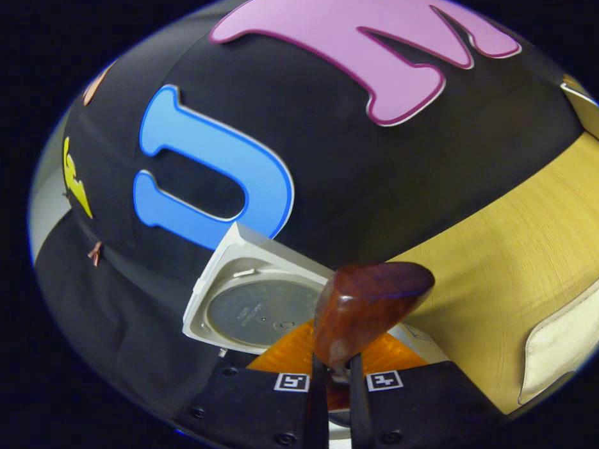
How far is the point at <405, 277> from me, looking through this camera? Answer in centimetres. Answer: 6.0
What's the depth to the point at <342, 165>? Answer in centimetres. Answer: 27.0
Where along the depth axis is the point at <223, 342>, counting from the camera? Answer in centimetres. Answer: 26.7
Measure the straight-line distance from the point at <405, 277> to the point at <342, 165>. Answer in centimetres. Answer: 24.0
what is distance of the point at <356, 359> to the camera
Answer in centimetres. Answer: 7.6
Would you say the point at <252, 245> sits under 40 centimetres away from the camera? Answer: yes
